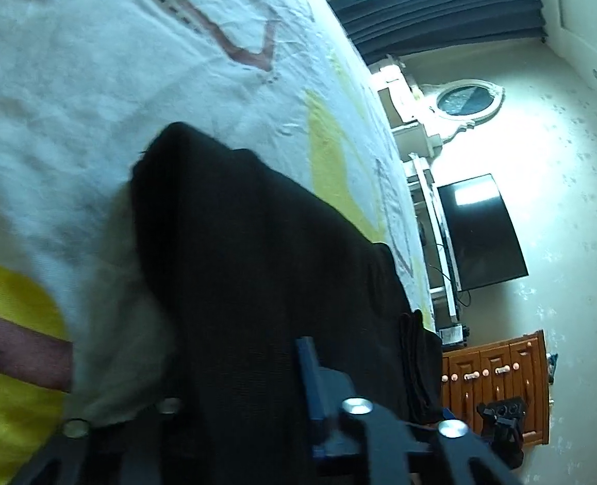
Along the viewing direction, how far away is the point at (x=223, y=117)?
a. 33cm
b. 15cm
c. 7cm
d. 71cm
b.

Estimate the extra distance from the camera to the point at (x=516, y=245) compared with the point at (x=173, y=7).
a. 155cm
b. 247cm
a.

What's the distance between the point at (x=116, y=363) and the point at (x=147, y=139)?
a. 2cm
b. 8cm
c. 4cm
b.

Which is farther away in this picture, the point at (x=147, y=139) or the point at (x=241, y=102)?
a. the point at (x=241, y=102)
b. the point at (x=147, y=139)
a.

